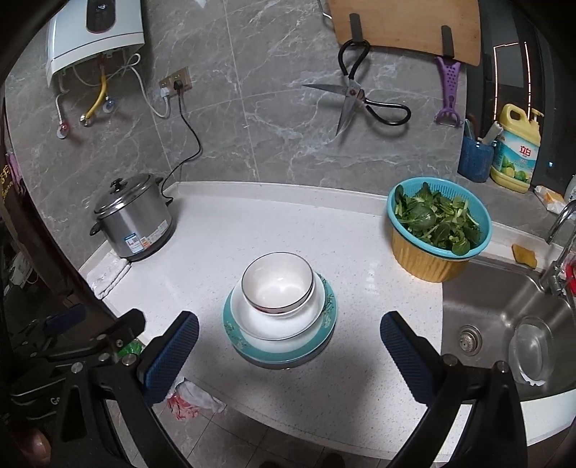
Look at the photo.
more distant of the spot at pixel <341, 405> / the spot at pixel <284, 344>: The spot at pixel <284, 344>.
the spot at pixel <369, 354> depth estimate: 33.3 centimeters.
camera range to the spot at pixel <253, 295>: 37.1 centimeters.
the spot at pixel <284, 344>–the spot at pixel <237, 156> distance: 61.1 centimeters.
